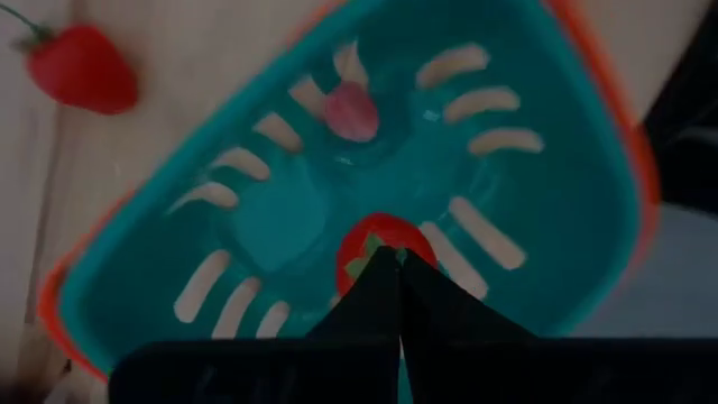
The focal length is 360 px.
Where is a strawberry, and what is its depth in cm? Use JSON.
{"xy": [81, 70], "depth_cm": 16.3}
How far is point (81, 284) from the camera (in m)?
0.134
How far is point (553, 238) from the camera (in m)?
0.216
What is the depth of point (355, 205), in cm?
23.2
